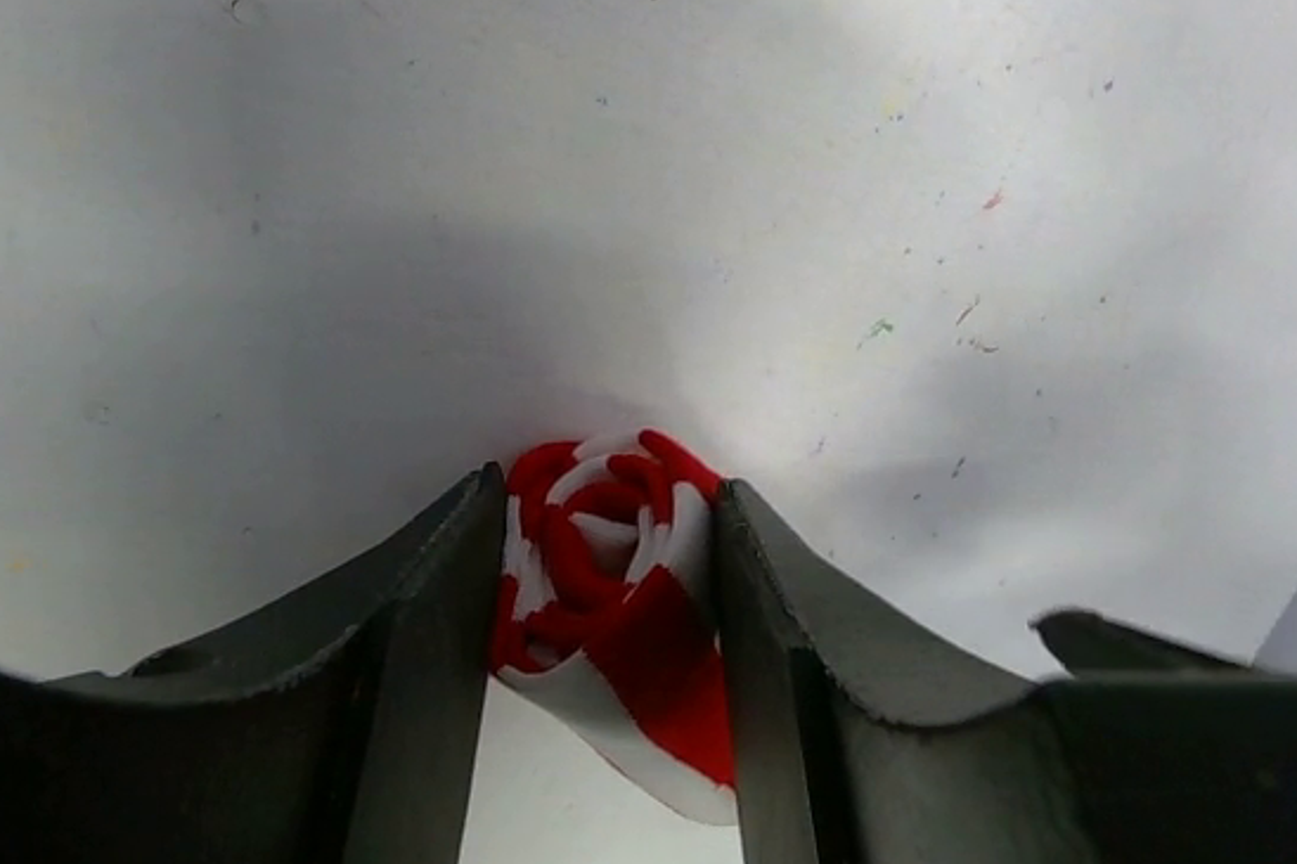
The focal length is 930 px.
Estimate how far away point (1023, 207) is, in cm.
21.7
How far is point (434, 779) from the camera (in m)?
0.10
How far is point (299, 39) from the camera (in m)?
0.11
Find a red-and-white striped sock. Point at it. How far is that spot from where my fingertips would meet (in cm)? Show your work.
Where the fingertips would meet: pixel (608, 495), depth ≈ 14.9 cm
Red-and-white striped sock: pixel (604, 637), depth ≈ 13.5 cm
Forward = object depth - fingertip depth = 13.5 - 14.9 = -1.4 cm
Right of the fingertips ≈ 0.0 cm
Down from the fingertips ≈ 1.9 cm
Total distance = sqrt(forward^2 + right^2 + down^2) = sqrt((-1.4)^2 + 0.0^2 + 1.9^2) = 2.4 cm
